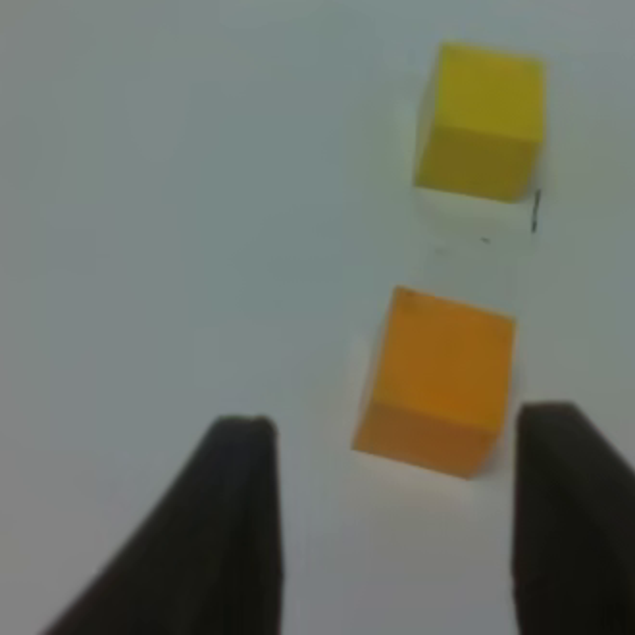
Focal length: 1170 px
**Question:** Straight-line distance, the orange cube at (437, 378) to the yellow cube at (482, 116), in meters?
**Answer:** 0.106 meters.

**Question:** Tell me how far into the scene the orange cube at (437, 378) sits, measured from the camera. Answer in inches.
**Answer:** 14.0 inches.

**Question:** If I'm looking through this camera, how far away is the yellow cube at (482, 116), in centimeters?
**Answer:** 41.8 centimeters.

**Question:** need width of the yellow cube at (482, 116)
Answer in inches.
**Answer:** 1.7 inches.

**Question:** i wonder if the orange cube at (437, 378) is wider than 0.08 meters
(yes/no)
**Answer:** No.

